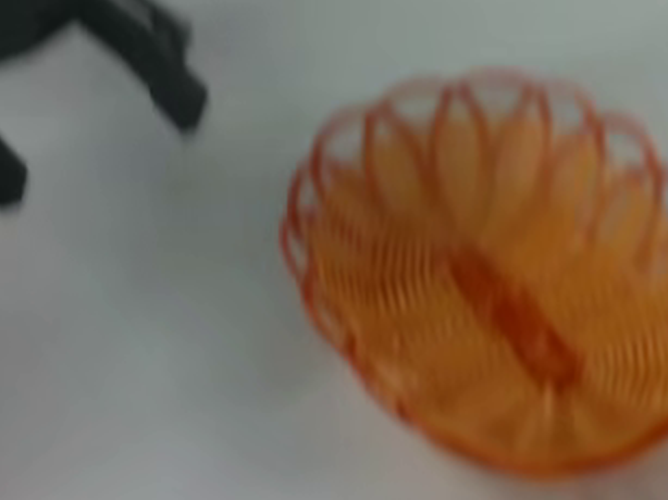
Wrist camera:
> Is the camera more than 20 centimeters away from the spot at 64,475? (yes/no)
Yes.
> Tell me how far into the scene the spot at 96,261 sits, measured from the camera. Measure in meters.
0.534 meters.
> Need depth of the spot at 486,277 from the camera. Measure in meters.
0.482 meters.
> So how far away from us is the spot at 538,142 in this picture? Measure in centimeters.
51.0 centimeters.
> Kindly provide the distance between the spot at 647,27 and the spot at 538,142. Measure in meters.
0.087 meters.
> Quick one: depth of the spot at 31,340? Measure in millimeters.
514 millimeters.
